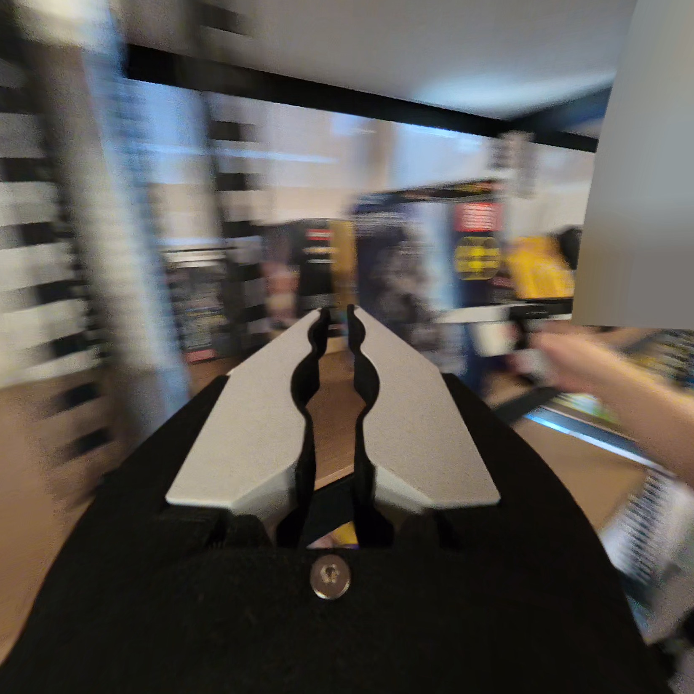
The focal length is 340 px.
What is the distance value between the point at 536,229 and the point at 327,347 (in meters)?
0.557

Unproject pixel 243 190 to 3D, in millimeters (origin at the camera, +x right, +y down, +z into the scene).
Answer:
(-72, -108, 229)

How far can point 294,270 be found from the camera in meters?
0.640

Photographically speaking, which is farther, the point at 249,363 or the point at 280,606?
the point at 249,363

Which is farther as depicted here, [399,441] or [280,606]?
[399,441]

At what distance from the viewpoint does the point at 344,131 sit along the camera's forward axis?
0.934m

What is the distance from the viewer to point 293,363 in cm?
10.0

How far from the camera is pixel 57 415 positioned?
0.628 feet

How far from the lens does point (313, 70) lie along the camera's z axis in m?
0.744

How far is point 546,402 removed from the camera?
1.883 feet

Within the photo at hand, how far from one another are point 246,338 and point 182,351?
0.502 meters

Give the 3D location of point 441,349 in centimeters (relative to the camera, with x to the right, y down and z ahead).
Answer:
(11.7, 0.1, 42.6)

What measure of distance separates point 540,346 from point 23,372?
88.7 centimetres

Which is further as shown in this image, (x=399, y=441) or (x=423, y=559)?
(x=399, y=441)

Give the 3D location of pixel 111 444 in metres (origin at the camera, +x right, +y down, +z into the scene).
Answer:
(-0.150, 0.061, 0.213)

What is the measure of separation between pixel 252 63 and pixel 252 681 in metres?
0.941

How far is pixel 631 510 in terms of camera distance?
115.5 centimetres

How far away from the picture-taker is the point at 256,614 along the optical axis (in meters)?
0.047

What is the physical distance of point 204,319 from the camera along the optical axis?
669 millimetres

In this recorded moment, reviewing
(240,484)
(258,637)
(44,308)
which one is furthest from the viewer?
(44,308)

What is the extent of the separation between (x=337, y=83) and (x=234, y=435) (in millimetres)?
1017

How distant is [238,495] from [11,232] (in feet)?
0.640

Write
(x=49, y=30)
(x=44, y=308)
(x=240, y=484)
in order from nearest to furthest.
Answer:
(x=240, y=484)
(x=44, y=308)
(x=49, y=30)
